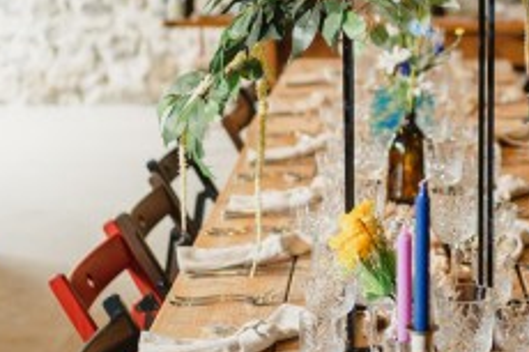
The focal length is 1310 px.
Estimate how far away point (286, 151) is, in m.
4.15
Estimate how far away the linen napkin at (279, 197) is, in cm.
346.3
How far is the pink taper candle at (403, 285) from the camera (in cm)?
203.1
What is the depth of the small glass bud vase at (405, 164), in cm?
329.9
